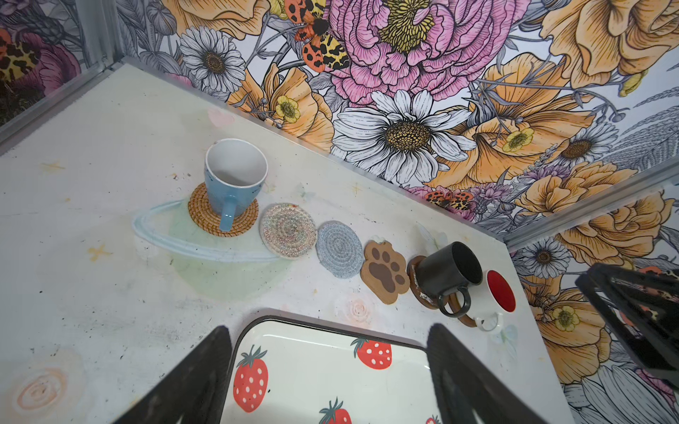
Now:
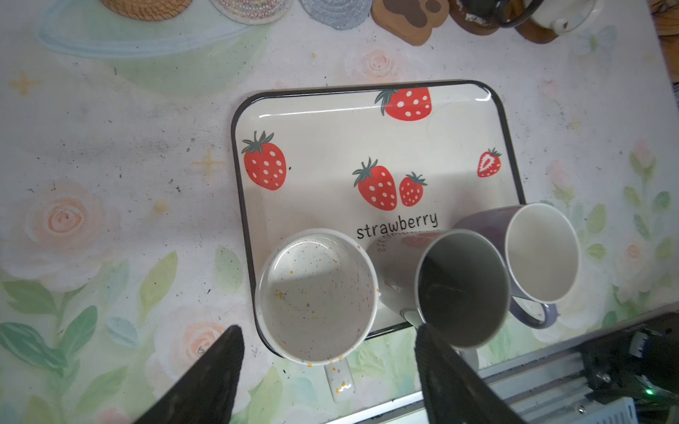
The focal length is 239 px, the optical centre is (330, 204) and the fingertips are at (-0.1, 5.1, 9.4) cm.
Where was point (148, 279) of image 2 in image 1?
out of view
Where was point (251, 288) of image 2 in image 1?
out of view
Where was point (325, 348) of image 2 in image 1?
out of view
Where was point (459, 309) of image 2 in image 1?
out of view
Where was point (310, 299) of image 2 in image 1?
out of view
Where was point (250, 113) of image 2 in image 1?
[257, 331]
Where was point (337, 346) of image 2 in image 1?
out of view
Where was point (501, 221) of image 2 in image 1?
out of view
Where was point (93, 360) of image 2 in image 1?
out of view
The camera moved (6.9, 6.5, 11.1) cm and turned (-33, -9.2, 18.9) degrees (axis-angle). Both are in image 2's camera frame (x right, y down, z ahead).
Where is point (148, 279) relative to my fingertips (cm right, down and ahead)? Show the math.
In image 1: out of view, so can't triangulate
Depth by eye: about 23.7 cm
Right of the camera: about -18.1 cm
Down from the camera: about 7.0 cm
Offset = (right, down, depth) - fingertips = (-18.1, 7.0, 23.7) - (-0.1, 5.1, 9.4) = (-18.0, 1.9, 14.3) cm
Between the fingers? no
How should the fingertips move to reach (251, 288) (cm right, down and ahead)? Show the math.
In image 1: out of view, so can't triangulate
Depth by eye: about 24.4 cm
Right of the camera: about -8.1 cm
Down from the camera: about 8.0 cm
Offset = (right, down, depth) - fingertips = (-8.1, 8.0, 24.4) - (-0.1, 5.1, 9.4) = (-8.0, 2.9, 15.0) cm
Between the fingers? no
